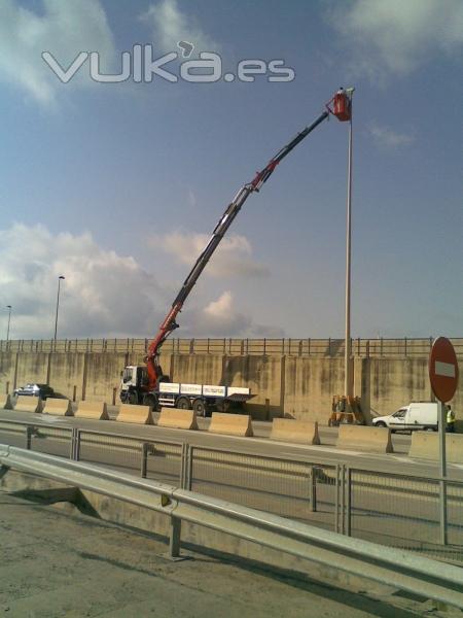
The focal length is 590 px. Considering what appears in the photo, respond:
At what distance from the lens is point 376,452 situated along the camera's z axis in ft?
69.4

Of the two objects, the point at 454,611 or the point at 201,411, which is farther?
the point at 201,411

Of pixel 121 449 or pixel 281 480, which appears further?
pixel 121 449

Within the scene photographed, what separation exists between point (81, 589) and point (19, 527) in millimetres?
2367

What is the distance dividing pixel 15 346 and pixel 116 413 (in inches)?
1197

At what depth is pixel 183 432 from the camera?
2578 cm

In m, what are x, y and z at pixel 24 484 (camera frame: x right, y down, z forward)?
(-3.23, 2.73, 9.16)

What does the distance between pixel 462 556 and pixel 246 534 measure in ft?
9.93

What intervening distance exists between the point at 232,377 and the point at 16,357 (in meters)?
27.5

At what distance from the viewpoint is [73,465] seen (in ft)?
25.0

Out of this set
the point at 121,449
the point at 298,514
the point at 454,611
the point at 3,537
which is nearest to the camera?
the point at 454,611

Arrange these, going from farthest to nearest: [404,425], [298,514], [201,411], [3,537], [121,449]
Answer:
[201,411], [404,425], [121,449], [298,514], [3,537]

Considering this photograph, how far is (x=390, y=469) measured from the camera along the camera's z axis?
1588cm

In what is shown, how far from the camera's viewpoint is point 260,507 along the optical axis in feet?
28.9

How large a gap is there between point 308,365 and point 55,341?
1217 inches

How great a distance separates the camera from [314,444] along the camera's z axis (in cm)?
2312

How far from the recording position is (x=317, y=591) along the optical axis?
18.0 ft

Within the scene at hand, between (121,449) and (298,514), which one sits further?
(121,449)

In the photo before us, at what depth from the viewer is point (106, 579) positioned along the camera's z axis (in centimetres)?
538

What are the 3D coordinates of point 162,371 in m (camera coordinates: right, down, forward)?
(-5.36, 4.81, 45.41)

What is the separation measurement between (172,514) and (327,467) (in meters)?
2.82

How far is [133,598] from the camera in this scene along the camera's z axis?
194 inches

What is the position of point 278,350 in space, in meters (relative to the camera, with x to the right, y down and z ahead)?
(3.60, 3.20, 45.19)
